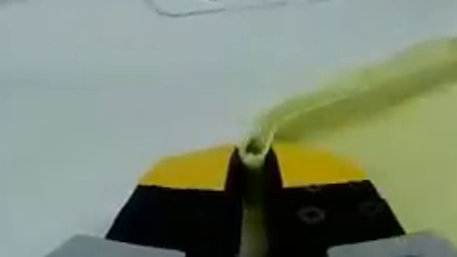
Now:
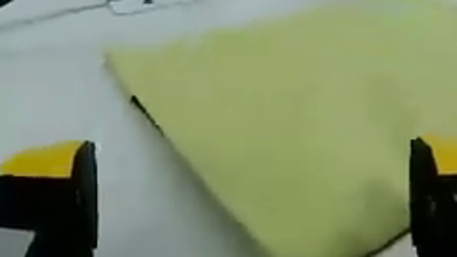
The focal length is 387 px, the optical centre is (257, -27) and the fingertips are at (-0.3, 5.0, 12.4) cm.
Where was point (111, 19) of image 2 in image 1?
[156, 19]
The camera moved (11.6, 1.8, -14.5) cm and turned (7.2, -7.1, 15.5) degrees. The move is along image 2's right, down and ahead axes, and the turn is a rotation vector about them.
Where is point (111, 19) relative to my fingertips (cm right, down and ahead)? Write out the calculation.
Same point in image 1: (156, 19)
Lens distortion: small
With the camera's turn undone = (156, 19) rotated by (-7.2, 7.1, -15.5) degrees = (226, 86)
Disparity in x = 226 − 111 = 115 px
Pixels from centre = 226 − 257 = -31 px
Depth = (focal length × move right − pixels from centre × move ahead) ÷ disparity = (387 × 11.6 − (-31) × (-14.5)) ÷ 115 = (4489.2 − 449.5) ÷ 115 = 4039.7 ÷ 115 = 35.1 cm
Right of the camera ≈ -14.1 cm
Down from the camera ≈ 4.4 cm
From the fingertips = (right, down, depth) − fingertips = (-14.1, 4.4, 35.1) − (-0.3, 5.0, 12.4) = (-13.8, -0.6, 22.7) cm
Between the fingers? no
